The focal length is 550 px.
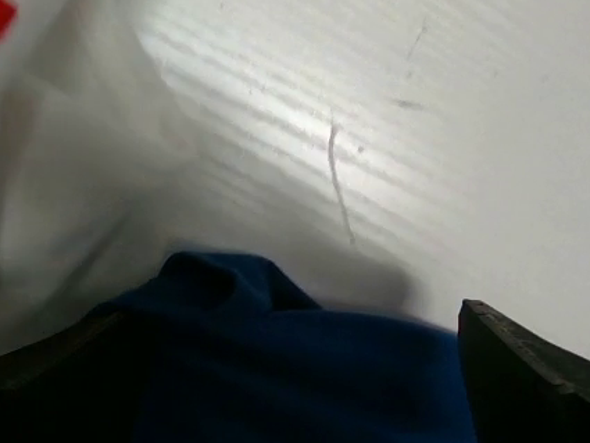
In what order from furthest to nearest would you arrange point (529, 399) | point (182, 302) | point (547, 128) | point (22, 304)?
1. point (547, 128)
2. point (182, 302)
3. point (22, 304)
4. point (529, 399)

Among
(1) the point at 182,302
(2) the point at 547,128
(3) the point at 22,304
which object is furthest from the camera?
(2) the point at 547,128

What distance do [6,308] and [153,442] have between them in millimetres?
55

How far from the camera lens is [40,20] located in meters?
0.098

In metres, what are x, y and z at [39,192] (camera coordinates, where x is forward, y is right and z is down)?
(0.113, -0.052, -0.006)

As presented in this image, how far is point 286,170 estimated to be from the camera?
0.526ft

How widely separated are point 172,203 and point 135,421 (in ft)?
0.197

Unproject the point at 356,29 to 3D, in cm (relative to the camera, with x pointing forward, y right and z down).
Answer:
(15.9, 1.8, -5.5)

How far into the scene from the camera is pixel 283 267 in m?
0.164

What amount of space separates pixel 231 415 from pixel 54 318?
5.5 centimetres

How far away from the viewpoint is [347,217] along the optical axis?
166mm

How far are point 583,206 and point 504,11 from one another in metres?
0.070

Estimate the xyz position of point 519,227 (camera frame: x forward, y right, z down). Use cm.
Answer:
(17.8, 7.5, 0.2)

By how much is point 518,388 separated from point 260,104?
0.100 metres

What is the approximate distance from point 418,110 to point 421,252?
0.144 ft

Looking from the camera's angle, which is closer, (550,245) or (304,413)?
(304,413)

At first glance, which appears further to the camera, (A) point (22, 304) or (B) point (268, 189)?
(B) point (268, 189)

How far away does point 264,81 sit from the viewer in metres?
0.156

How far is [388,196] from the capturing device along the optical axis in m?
0.167

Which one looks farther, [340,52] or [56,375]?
[340,52]

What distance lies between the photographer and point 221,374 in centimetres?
15.1

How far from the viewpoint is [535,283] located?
0.182m

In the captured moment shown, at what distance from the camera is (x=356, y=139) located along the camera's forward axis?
0.535ft
